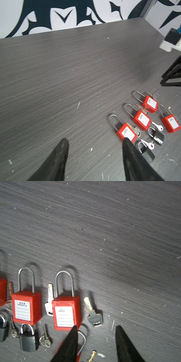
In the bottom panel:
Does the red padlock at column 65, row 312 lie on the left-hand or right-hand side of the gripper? left
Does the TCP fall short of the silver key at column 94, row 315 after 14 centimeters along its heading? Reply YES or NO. NO
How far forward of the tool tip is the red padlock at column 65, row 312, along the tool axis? 0.050 meters
